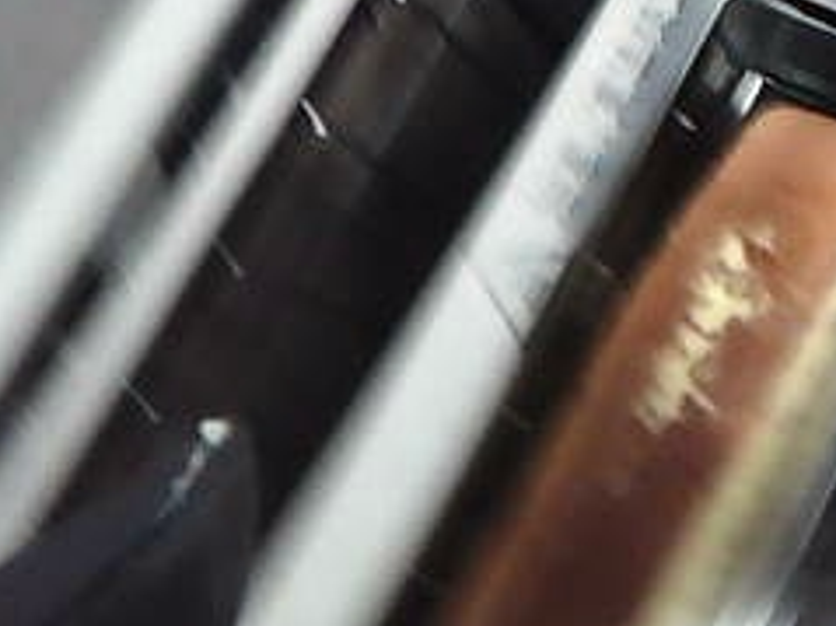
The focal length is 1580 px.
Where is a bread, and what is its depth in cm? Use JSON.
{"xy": [725, 365], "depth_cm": 15.9}
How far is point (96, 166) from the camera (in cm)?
24.3
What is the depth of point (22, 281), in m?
0.24
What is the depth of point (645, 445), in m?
0.15
